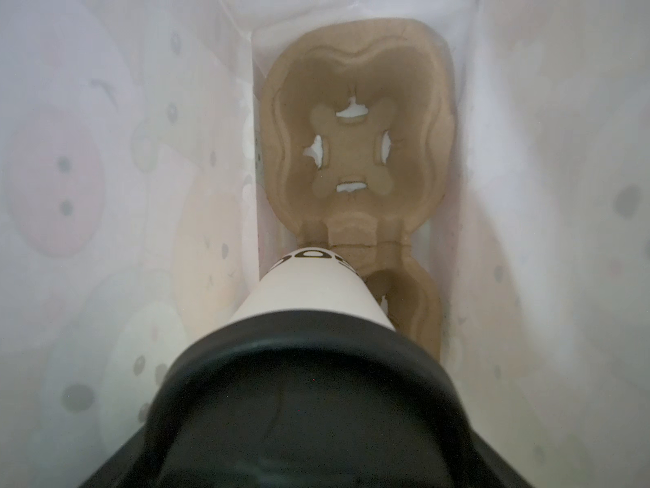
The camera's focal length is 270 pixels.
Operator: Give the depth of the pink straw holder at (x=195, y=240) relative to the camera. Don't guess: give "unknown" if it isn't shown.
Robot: unknown
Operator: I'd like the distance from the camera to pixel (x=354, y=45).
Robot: 14 centimeters
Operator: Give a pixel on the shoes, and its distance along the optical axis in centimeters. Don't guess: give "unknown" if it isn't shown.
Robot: unknown
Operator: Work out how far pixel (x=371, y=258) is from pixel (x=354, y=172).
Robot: 5 centimeters
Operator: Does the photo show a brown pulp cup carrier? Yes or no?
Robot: Yes
